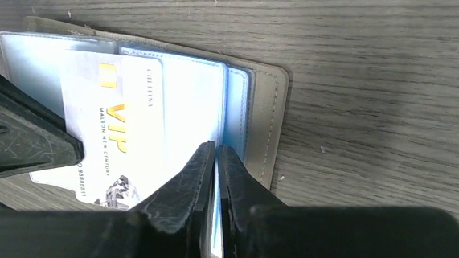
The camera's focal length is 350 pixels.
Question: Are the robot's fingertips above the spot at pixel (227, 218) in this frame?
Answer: yes

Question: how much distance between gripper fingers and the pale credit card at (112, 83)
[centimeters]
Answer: 5.8 centimetres

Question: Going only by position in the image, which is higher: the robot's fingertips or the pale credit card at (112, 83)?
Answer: the pale credit card at (112, 83)

